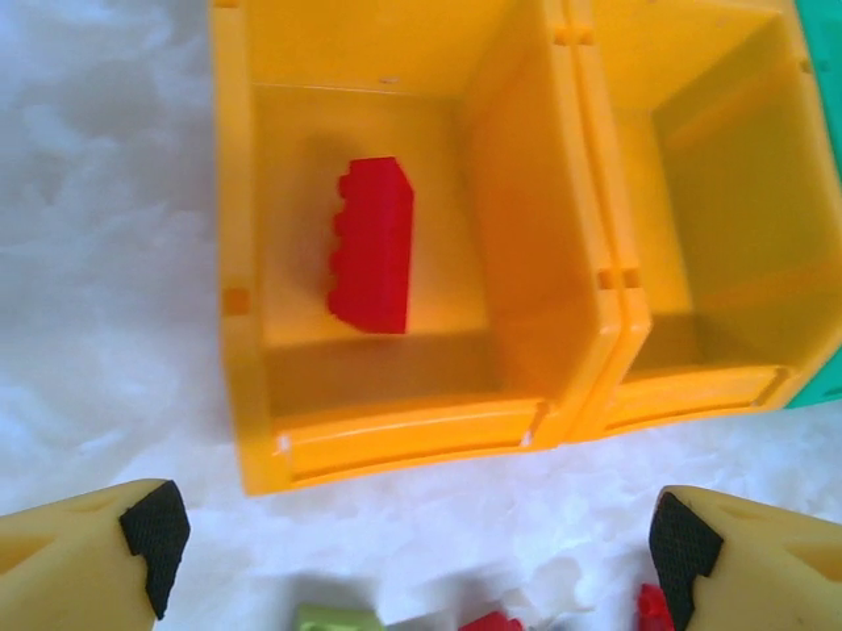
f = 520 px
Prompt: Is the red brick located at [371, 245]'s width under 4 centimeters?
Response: yep

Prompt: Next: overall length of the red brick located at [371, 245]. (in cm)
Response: roughly 7 centimeters

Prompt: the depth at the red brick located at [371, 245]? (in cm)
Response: roughly 19 centimeters

